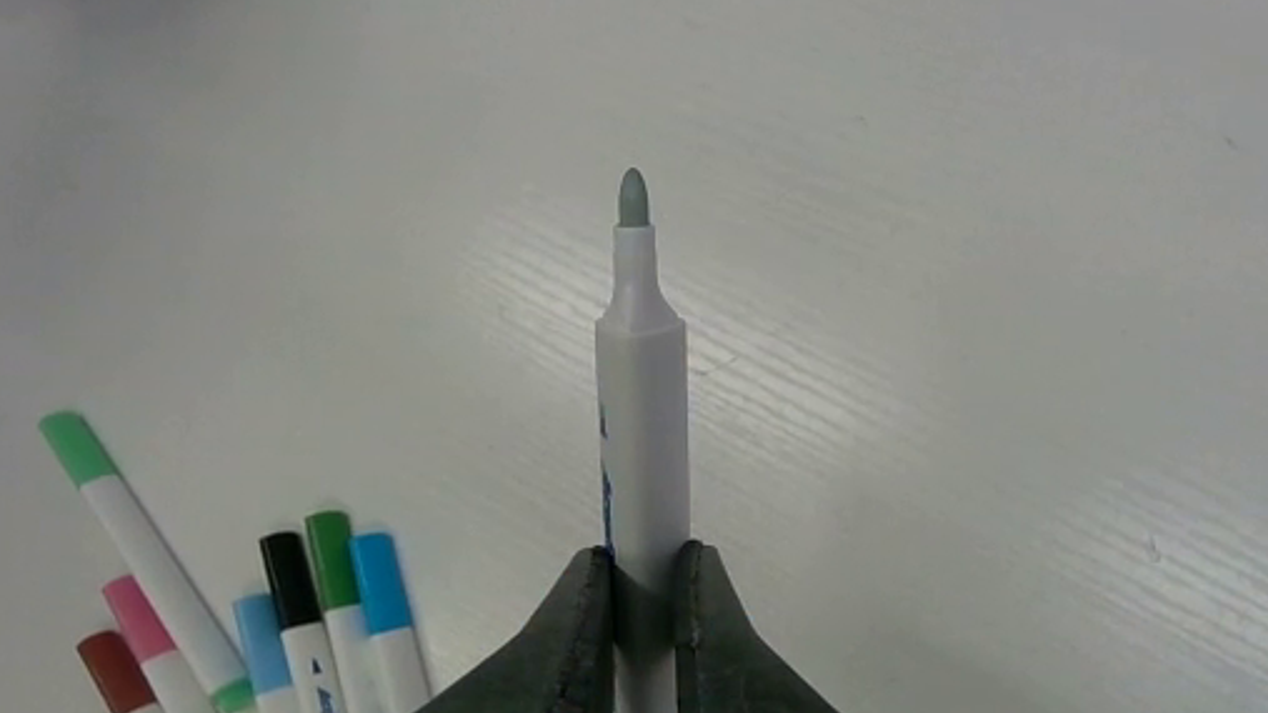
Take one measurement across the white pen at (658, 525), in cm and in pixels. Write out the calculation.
Physical span ≈ 1.2 cm
Edge pixels: (606, 527), (689, 525)
Span in pixels = √((689 − 606)² + (527 − 525)²) = 83 px
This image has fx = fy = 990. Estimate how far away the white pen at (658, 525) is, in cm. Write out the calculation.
Distance from the camera = focal length × physical span / span in pixels = 990 × 1.2 / 83 = 14.3 cm
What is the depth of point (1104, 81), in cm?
25.9
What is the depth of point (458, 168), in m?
0.306
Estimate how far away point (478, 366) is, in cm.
29.8
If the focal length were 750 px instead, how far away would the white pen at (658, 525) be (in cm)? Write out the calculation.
Distance from the camera = focal length × physical span / span in pixels = 750 × 1.2 / 83 = 10.8 cm
